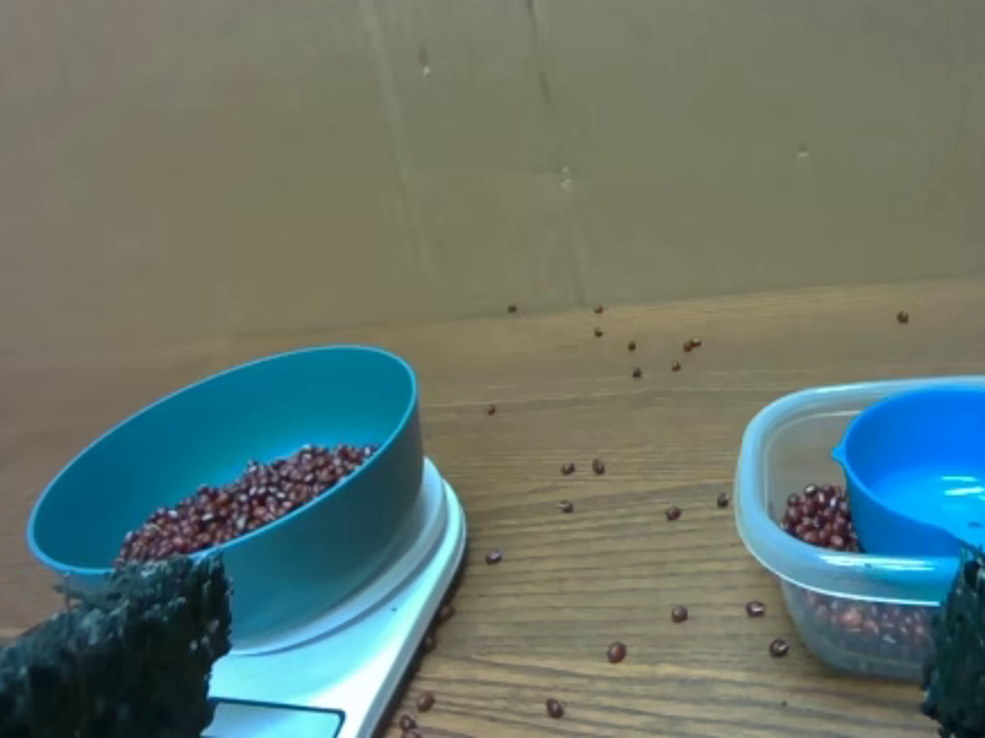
How far apart are the jaw tips and the small blue scoop at (972, 468)? Reply in plain English.
The straight-line distance between the gripper tips and the small blue scoop at (972, 468) is 11 inches.

Along the direction of approach, how far does the scale at (307, 682) lie ahead of the tips? Reply in plain English.
Along the gripper's pointing direction, the scale at (307, 682) lies ahead of the fingertips by 6 inches.

In the image from the wrist camera, what shift lines the gripper up on the scale at (307, 682)? Reply in plain English.
The end effector points straight at the scale at (307, 682) after shifting 5 inches left and 7 inches down.

